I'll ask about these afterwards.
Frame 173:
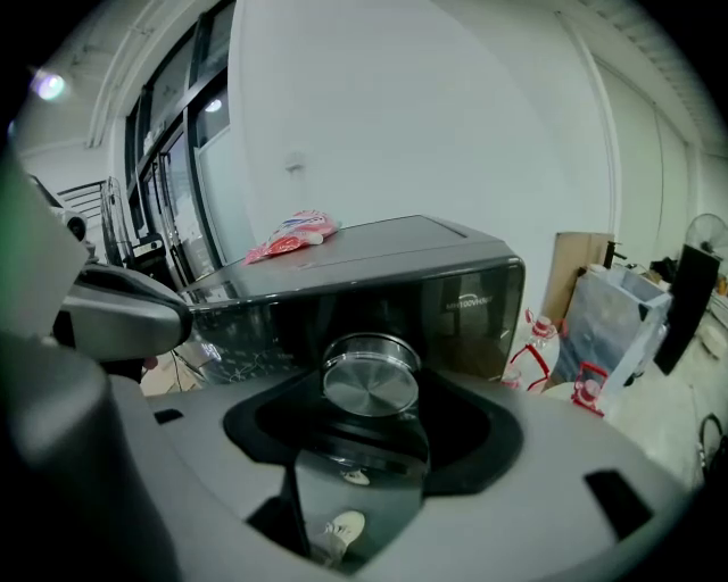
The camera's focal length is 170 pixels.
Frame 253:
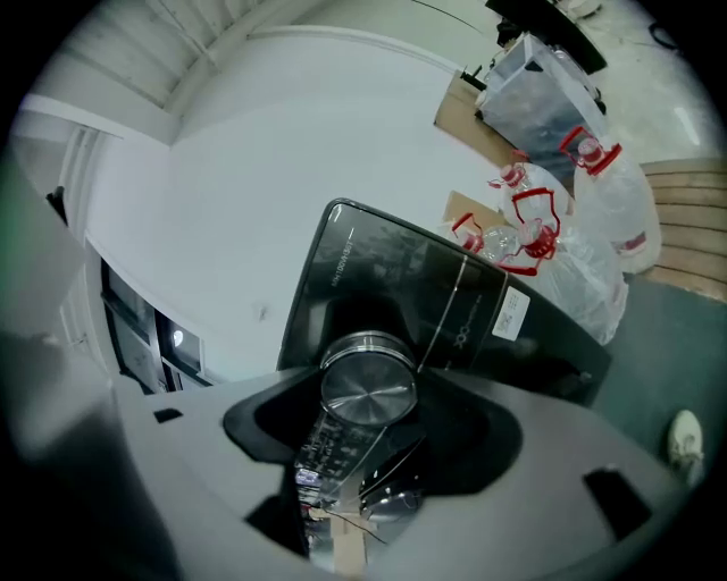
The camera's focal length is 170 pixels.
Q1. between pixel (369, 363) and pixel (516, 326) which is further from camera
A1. Pixel (516, 326)

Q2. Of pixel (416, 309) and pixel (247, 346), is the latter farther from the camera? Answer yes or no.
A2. Yes

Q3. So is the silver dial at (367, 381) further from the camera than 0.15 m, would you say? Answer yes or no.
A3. No

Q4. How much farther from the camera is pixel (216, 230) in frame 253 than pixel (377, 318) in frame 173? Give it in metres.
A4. 0.654 m

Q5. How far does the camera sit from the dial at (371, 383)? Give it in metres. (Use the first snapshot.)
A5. 0.086 m

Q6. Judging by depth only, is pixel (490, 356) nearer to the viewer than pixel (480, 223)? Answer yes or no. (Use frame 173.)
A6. Yes

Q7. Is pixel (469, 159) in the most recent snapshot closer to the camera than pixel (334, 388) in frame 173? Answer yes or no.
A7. No

